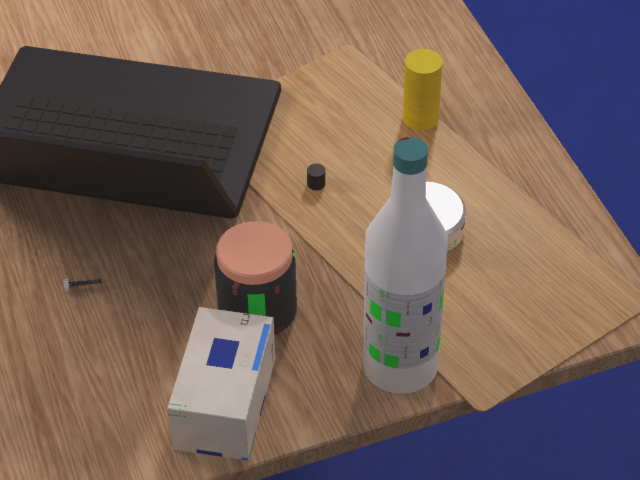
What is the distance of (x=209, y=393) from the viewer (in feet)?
4.877

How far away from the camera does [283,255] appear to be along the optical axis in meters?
1.561

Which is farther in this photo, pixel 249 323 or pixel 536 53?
pixel 536 53

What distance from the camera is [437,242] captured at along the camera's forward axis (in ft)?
4.699

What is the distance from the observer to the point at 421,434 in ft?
7.704

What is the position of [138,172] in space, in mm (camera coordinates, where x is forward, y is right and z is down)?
(1597, -184, -68)

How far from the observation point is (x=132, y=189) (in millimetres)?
1680

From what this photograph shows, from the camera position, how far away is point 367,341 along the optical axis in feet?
5.051

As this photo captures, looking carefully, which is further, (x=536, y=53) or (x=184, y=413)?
(x=536, y=53)

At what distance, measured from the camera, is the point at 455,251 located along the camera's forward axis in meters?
1.693

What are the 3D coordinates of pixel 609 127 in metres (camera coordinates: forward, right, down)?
(2.793, 0.512, -0.199)

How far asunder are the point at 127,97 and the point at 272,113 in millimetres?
172

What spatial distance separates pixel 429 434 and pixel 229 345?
0.880 m

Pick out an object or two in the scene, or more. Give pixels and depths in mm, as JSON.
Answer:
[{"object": "bottle", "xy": [404, 279], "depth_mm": 1439}, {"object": "jar", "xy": [257, 272], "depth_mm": 1547}]

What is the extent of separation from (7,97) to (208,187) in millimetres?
367

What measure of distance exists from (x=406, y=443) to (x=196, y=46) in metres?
0.731

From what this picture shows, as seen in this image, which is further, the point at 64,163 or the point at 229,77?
the point at 229,77

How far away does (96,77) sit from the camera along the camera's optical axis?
1.870 m
